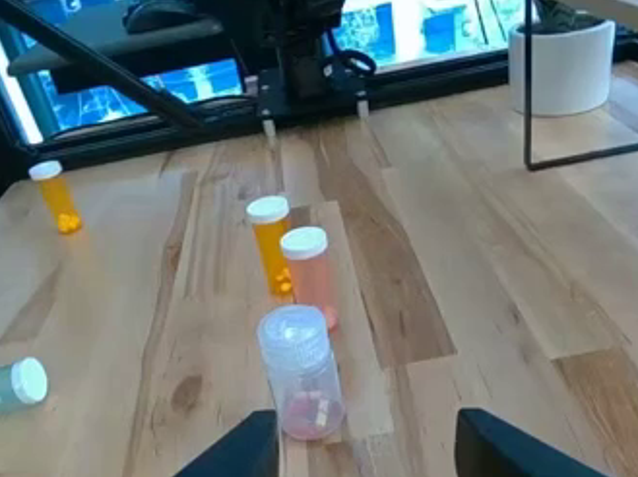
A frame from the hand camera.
> Does the pink bottle sit on the left-hand side of the gripper in this picture?
yes
> Still short of the pink bottle after the jaws advance 10 cm straight ahead?
yes
